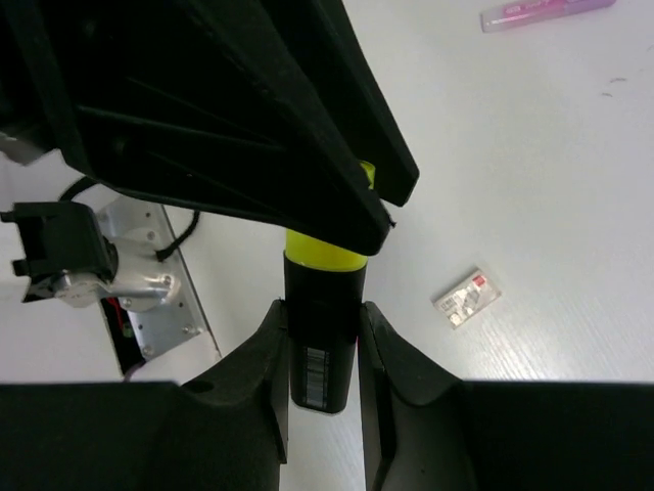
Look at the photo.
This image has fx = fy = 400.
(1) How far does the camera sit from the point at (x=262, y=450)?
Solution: Roughly 70mm.
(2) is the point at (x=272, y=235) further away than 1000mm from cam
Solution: No.
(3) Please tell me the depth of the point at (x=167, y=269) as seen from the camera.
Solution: Roughly 465mm.
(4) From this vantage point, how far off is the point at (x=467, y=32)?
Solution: Roughly 412mm.
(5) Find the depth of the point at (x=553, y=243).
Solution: Roughly 367mm.
